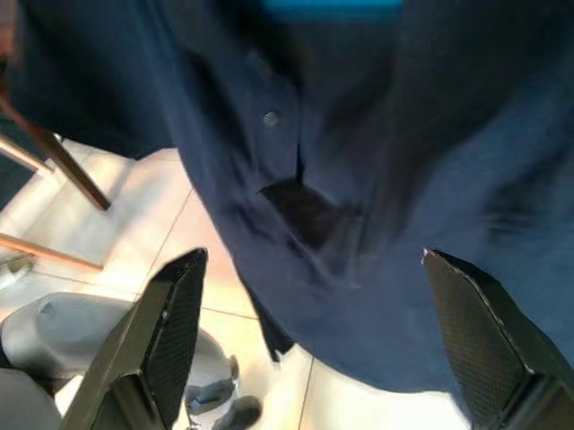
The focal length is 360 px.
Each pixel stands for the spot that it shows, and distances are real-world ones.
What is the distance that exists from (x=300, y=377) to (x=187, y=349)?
2.690 ft

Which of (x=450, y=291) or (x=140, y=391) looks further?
(x=450, y=291)

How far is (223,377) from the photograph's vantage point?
0.526 meters

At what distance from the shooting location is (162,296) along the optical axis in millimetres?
83

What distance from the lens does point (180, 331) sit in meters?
0.085

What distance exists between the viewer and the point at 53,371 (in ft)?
1.158

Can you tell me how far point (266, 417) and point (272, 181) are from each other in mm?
756

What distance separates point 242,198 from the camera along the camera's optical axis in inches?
9.50

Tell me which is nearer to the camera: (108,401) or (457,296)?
(108,401)

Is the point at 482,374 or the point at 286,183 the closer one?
the point at 482,374

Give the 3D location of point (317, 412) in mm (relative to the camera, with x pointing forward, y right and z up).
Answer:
(782, 66, -445)

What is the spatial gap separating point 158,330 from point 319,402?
0.833m

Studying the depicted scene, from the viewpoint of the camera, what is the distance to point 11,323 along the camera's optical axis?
35.5 centimetres

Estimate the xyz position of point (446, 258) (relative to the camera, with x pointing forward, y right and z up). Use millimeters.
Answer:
(101, 45, -14)

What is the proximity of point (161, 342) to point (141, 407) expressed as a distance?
0.040ft

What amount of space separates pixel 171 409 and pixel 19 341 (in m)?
0.363

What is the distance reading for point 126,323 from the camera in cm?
7.7

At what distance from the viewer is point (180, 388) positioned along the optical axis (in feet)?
0.276

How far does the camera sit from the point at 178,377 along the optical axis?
3.22 inches

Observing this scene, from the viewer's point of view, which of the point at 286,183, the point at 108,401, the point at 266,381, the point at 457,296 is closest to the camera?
the point at 108,401

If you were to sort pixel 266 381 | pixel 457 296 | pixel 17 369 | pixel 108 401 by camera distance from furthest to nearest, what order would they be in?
pixel 266 381 → pixel 17 369 → pixel 457 296 → pixel 108 401

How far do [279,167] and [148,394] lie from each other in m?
0.157

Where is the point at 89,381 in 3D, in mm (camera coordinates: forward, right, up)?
(68, -38, -33)
